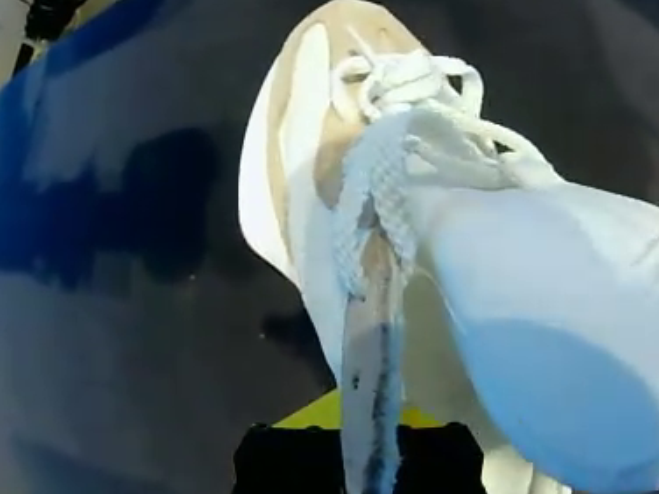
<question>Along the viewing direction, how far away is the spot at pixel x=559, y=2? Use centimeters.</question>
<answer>Close to 20.1cm.</answer>
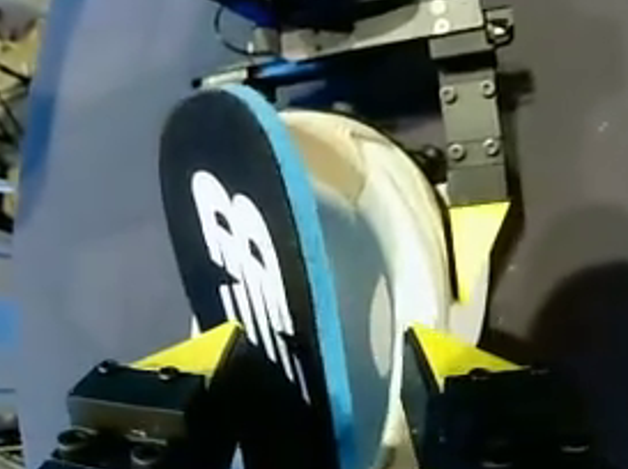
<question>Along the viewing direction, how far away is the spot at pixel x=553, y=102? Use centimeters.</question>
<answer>Close to 18.5cm.</answer>
